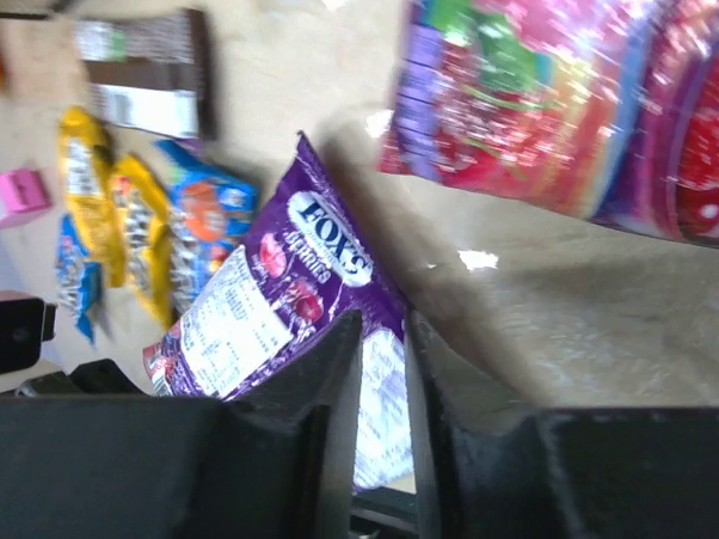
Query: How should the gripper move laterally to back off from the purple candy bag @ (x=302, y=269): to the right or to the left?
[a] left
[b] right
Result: [b]
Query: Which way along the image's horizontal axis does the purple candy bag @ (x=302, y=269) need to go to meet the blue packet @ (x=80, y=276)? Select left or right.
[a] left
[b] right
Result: [a]
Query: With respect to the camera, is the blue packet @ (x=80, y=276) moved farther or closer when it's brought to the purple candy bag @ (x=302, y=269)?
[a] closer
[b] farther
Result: [a]
